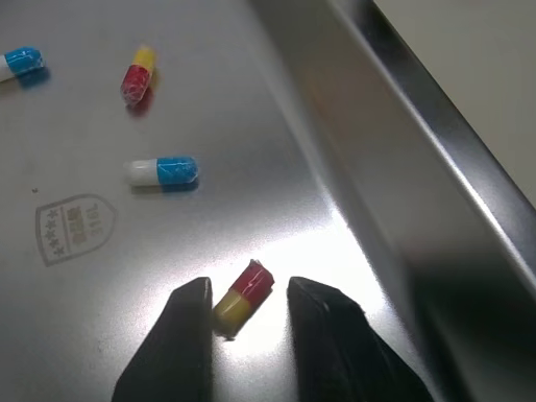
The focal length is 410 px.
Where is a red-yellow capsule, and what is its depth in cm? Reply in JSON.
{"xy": [242, 297], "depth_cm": 10.1}
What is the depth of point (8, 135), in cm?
13.5
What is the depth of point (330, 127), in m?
0.12
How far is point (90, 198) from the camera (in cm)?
12.2
